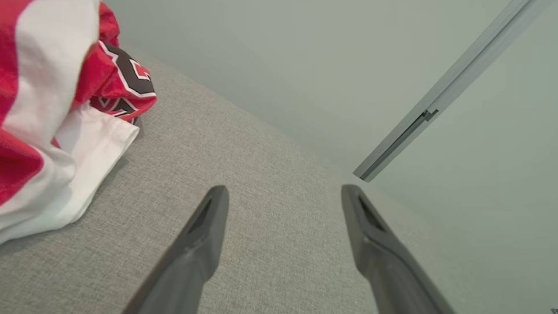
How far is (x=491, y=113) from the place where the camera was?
0.672 metres

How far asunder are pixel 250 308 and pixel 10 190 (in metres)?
0.146

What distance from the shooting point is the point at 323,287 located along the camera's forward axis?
0.229 m

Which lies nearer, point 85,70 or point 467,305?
point 85,70

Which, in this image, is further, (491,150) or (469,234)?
(469,234)

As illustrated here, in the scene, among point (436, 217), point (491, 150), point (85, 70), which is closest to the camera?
point (85, 70)

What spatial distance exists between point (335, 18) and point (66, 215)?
23.49 inches

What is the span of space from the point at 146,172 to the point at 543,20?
80.1cm

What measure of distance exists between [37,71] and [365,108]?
650 millimetres

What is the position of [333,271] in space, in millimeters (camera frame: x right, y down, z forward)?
(49, 103, 249)

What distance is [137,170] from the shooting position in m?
0.224

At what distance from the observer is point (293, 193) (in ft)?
1.016

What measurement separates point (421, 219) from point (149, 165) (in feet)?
1.442

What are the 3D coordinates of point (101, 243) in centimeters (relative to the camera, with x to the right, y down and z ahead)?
(-10.6, 5.2, 17.0)

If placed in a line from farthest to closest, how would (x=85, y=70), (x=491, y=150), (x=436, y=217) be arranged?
1. (x=436, y=217)
2. (x=491, y=150)
3. (x=85, y=70)

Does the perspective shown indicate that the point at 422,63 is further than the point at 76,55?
Yes

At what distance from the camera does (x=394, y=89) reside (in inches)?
26.12

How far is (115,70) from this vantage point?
0.211 m

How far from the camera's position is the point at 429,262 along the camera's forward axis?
0.357 m

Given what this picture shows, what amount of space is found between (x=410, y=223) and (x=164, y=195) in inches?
14.32

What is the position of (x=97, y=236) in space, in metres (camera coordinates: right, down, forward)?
(-0.110, 0.048, 0.172)

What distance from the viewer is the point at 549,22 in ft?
1.858

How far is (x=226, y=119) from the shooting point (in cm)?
36.9
